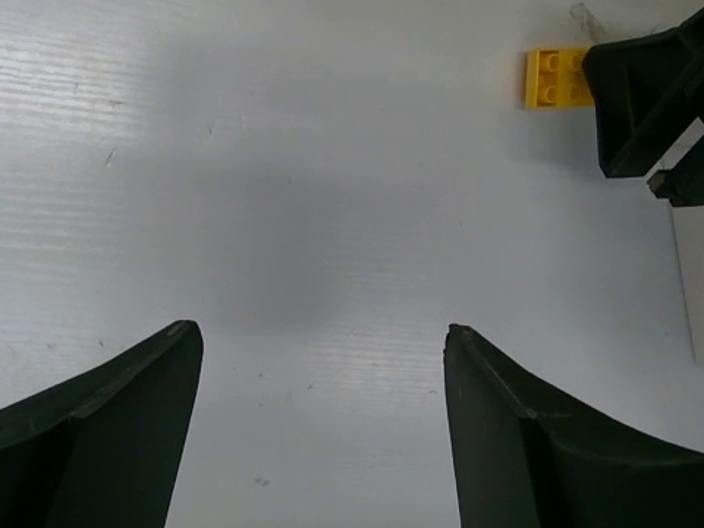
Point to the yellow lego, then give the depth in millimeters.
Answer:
(552, 75), 321 millimeters

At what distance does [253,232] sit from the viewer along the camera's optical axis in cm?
31.1

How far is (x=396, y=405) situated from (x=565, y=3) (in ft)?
0.849

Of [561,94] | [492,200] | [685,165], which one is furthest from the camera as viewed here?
[492,200]

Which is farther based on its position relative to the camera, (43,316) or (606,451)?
(43,316)

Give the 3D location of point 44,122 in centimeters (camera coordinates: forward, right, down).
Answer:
(26.7, -14.5, -6.7)

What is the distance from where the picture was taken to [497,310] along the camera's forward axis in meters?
0.372

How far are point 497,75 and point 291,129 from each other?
12.4cm

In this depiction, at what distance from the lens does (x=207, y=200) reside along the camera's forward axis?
0.299 meters

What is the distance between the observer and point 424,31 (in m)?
0.311

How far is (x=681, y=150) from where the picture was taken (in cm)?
27.4

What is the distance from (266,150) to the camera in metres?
0.302

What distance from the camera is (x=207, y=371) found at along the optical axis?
1.062 ft

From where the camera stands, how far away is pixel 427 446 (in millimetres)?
385

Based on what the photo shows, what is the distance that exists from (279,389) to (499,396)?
0.261 metres

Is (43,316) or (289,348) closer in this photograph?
(43,316)

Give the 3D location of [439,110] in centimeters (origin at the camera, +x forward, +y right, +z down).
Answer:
(32.5, 4.9, -8.6)

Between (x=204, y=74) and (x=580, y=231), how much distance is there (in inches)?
9.81
